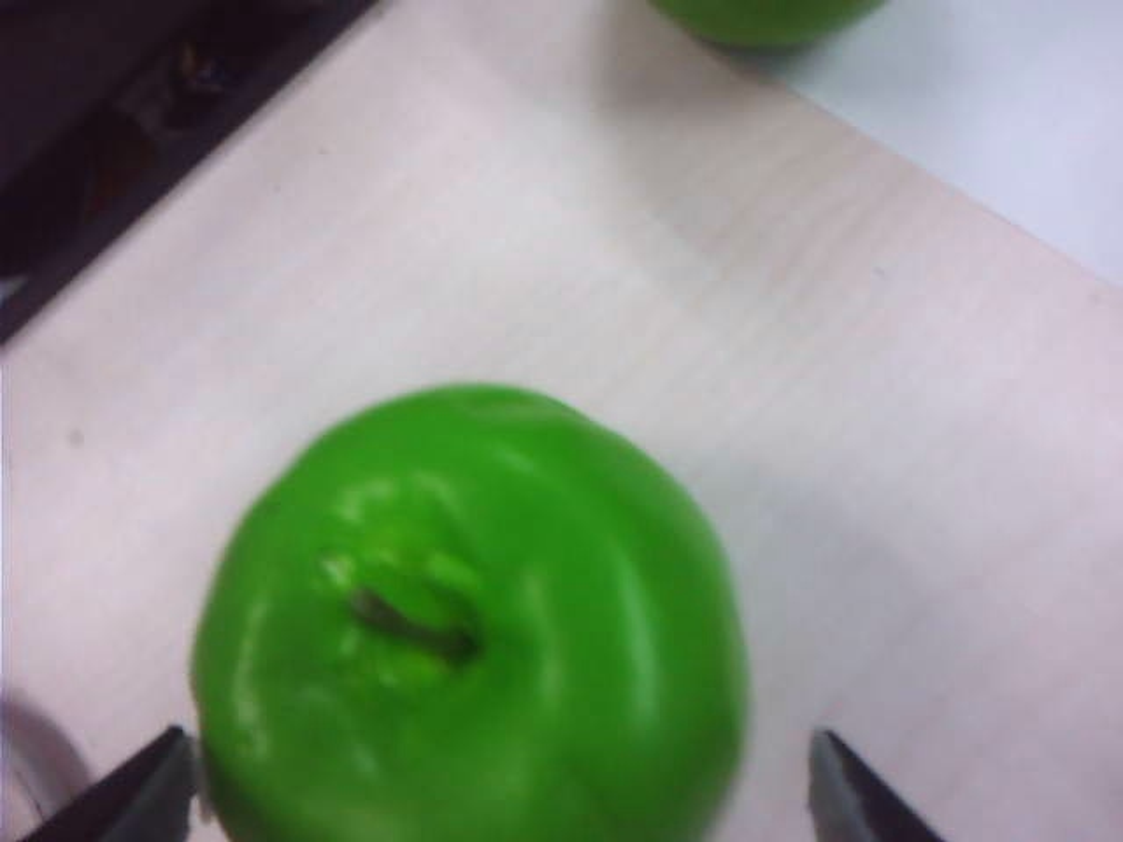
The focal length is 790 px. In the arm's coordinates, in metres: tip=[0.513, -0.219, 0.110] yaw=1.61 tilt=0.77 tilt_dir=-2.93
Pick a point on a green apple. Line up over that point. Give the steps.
Green apple: pixel (471, 614)
Going straight down, the gripper lands at: (498, 742)
Gap right in the image ≈ -0.004 m
Gap up in the image ≈ 0.014 m
Image right, in the arm's axes = (cos(yaw), sin(yaw)) = (cos(1.61), sin(1.61)) = (-0.039, 0.999)
Image up, in the arm's axes = (-sin(yaw), cos(yaw)) = (-0.999, -0.039)
Move = gap right · image right + gap up · image up = -0.004 · (-0.039, 0.999) + 0.014 · (-0.999, -0.039) = (-0.014, -0.005) m
Goal = tip + move = (0.513, -0.219) + (-0.014, -0.005) = (0.499, -0.224) m
Length of the move = √((-0.014)² + (-0.005)²) = 0.015 m
Lined up before the move (within 0.02 m)? 0.015 < 0.02, so yes
